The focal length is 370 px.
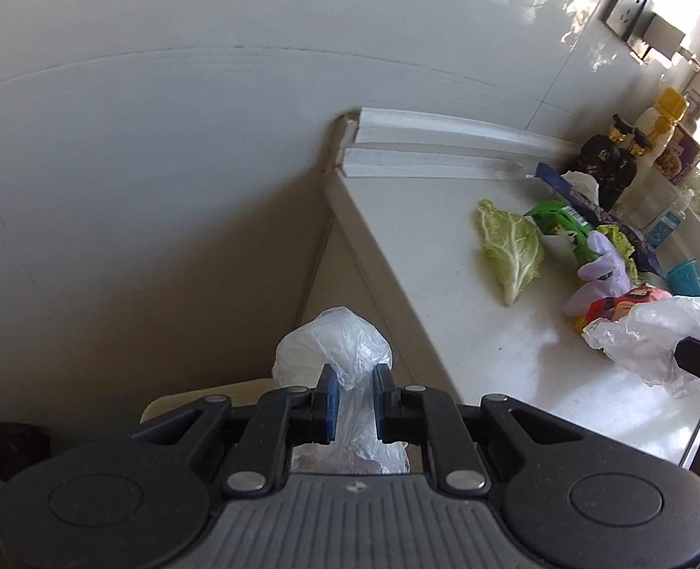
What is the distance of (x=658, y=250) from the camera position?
48.1 centimetres

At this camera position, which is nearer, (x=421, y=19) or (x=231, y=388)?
(x=421, y=19)

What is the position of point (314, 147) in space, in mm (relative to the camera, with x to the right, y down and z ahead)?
(-33, -126, 321)

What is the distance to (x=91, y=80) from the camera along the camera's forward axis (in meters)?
0.18

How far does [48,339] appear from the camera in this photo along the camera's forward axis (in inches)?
13.86

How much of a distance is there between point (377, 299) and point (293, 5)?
238mm

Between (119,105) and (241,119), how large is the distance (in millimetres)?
101

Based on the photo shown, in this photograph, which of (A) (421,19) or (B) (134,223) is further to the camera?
(B) (134,223)

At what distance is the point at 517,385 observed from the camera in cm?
24.9

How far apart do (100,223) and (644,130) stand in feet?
2.44

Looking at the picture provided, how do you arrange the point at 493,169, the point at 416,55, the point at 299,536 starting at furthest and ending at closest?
the point at 493,169
the point at 416,55
the point at 299,536

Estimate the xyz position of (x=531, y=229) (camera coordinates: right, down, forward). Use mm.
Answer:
(185, -56, 337)

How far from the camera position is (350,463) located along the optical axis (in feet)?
0.43

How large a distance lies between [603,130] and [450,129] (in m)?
0.35

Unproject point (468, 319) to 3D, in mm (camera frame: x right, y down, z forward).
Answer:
(92, 27, 272)

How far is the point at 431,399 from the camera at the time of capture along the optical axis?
9.1 cm

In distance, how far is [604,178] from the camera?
0.45m

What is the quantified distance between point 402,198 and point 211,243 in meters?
0.20

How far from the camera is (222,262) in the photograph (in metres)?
0.40

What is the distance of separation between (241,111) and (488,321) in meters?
0.26

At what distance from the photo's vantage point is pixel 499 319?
0.922 feet

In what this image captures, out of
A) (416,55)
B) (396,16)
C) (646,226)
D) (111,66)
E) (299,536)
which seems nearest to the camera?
(299,536)

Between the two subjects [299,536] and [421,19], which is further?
[421,19]
